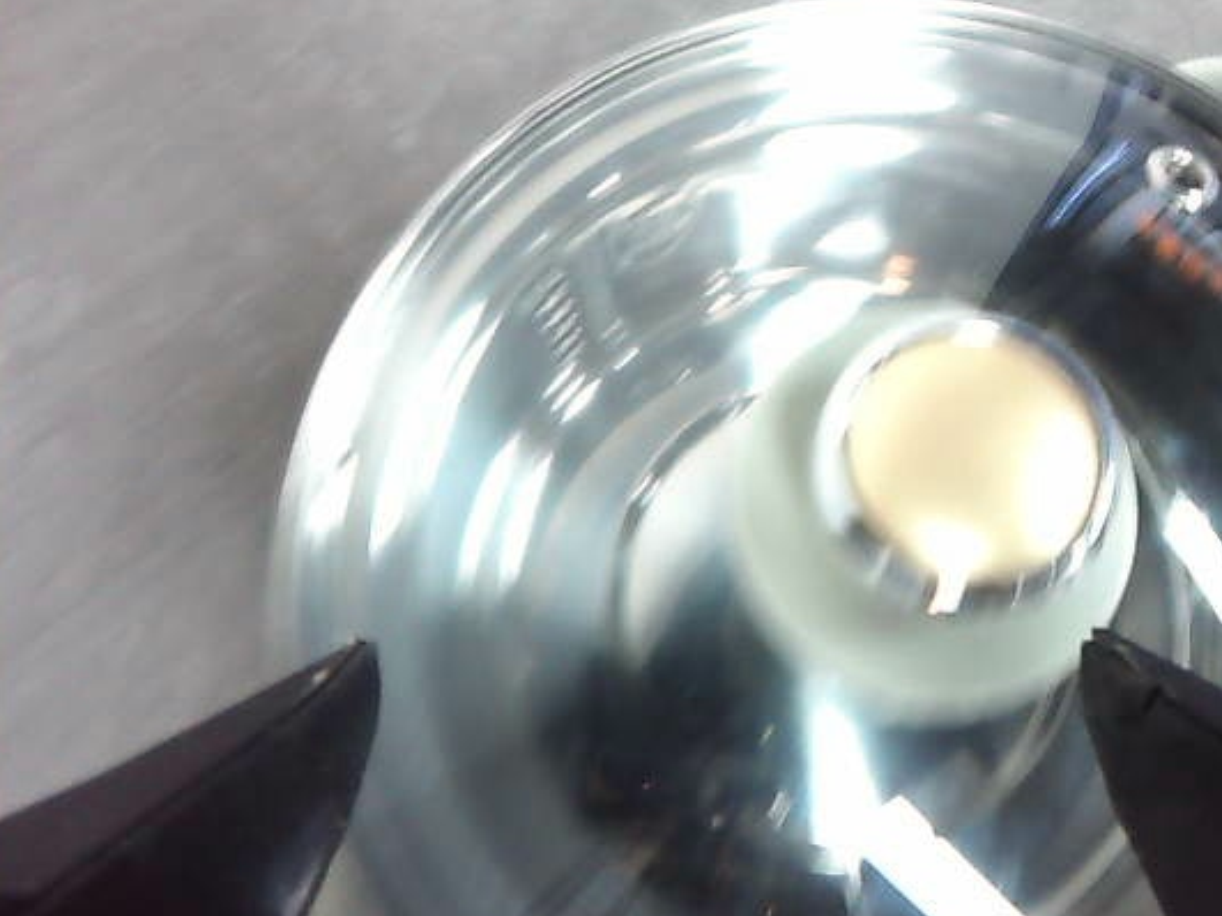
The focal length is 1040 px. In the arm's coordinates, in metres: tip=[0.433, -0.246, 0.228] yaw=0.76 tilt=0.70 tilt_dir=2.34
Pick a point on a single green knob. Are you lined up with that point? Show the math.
Single green knob: at (956, 512)
Where the gripper would land if lowered straight down: (740, 767)
Offset right in the image ~ 0.034 m
Offset up in the image ~ 0.026 m
Image right, in the arm's axes = (cos(yaw), sin(yaw)) = (cos(0.76), sin(0.76)) = (0.725, 0.689)
Image up, in the arm's axes = (-sin(yaw), cos(yaw)) = (-0.689, 0.725)
Move = offset right * image right + offset up * image up = 0.034 * (0.725, 0.689) + 0.026 * (-0.689, 0.725) = (0.007, 0.042) m
Goal = tip + move = (0.433, -0.246) + (0.007, 0.042) = (0.440, -0.204) m
Distance to move = sqrt(0.007**2 + 0.042**2) = 0.043 m
Lined up (within 0.02 m)? 0.043 >= 0.02, so no
